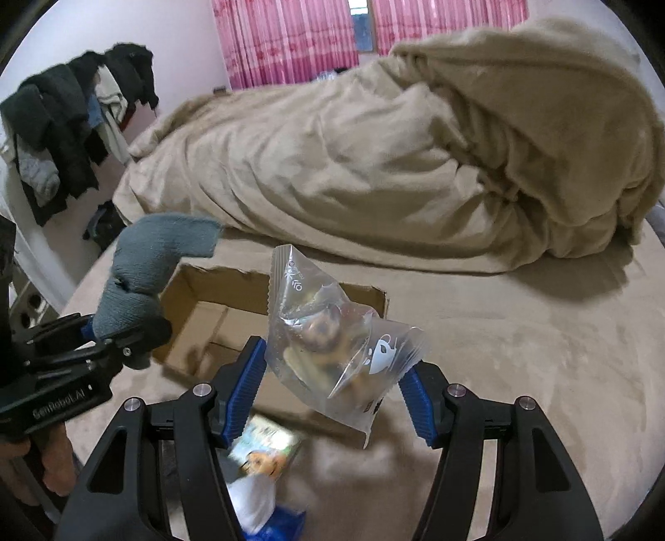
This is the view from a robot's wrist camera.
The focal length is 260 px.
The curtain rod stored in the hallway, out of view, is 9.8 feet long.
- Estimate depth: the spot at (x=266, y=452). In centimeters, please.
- 17.0 cm
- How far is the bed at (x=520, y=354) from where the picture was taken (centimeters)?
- 22.0 cm
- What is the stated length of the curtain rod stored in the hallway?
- The curtain rod is stated to be 9.8 feet long.
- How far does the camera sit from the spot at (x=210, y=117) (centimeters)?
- 48.8 cm
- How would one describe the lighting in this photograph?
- Soft, fairly even indoor lighting.
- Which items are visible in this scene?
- The scene contains a bed with a beige blanket, an open cardboard box, a clear plastic bag, black grippers with blue pads, a grey cloth item, hanging clothes and pink curtains.
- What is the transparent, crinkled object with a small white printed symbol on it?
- It is a clear plastic bag.
